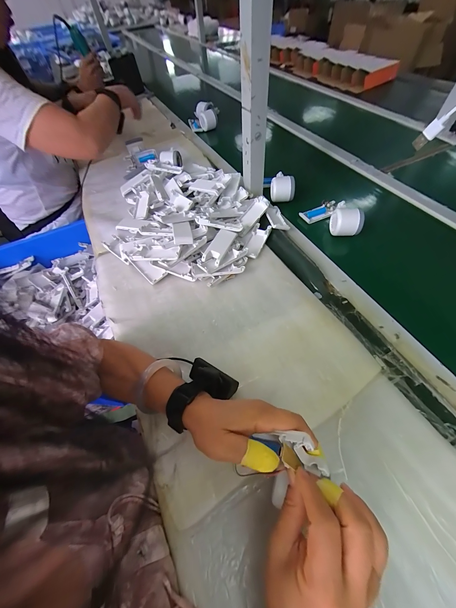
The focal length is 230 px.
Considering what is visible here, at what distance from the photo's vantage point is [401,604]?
22.5 cm

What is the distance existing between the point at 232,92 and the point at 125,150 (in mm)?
916

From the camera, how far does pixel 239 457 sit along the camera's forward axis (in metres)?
0.197

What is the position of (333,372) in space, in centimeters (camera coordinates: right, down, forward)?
(16.0, 10.4, 34.1)

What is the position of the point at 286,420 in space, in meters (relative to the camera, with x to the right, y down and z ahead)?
(0.057, 0.114, 0.221)

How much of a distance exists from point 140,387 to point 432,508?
378mm

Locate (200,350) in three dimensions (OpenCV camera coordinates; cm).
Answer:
(-4.6, 7.7, 37.7)

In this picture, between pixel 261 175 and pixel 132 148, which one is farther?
pixel 132 148

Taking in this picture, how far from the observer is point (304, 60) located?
1.189 m

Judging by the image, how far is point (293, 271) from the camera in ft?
1.531

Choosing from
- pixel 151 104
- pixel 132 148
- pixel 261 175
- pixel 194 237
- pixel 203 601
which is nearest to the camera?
pixel 203 601

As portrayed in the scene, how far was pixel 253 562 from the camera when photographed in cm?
24.5

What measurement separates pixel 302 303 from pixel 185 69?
1.607 m

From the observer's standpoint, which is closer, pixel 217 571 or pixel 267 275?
pixel 217 571

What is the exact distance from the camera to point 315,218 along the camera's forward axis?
555mm

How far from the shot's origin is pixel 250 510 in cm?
27.0

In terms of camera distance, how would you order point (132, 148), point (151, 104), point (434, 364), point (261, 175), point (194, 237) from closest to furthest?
point (434, 364) → point (194, 237) → point (261, 175) → point (132, 148) → point (151, 104)

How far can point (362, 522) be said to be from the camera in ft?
0.551

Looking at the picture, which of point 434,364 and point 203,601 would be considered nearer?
point 203,601

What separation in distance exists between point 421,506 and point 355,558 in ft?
0.584

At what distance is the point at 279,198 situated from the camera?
594mm

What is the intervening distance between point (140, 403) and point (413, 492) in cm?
35.2

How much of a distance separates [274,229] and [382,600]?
0.557 m
